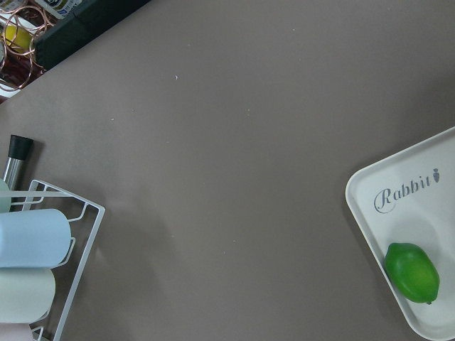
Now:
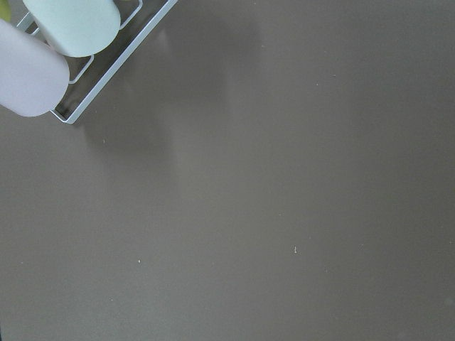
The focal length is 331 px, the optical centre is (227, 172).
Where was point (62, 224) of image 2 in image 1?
out of view
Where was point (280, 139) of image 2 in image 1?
[212, 307]
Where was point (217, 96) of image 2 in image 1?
[153, 287]
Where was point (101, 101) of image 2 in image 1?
[72, 318]
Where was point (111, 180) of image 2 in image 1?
out of view
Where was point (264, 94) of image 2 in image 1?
[187, 274]
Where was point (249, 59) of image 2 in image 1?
[166, 249]
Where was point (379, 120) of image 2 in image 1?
[282, 265]
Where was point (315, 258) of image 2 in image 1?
out of view
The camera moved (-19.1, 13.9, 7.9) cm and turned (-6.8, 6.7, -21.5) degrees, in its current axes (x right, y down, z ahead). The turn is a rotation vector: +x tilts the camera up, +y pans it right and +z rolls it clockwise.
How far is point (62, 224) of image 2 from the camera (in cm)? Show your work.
In image 1: out of view, so can't triangulate
Estimated depth ≈ 40.3 cm
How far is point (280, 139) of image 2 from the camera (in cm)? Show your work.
In image 1: (212, 307)
Lens distortion: small
Corrected for the turn = (212, 307) rotated by (6.8, -6.7, 21.5) degrees = (134, 245)
Parallax in x = 134 − 280 = -146 px
Pixels from centre = 134 − 227 = -93 px
Depth = (focal length × move right − pixels from centre × move ahead) ÷ parallax = (331 × (-19.1) − (-93) × 7.9) ÷ (-146) = (-6322.1 − (-734.7)) ÷ (-146) = -5587.4 ÷ (-146) = 38.3 cm
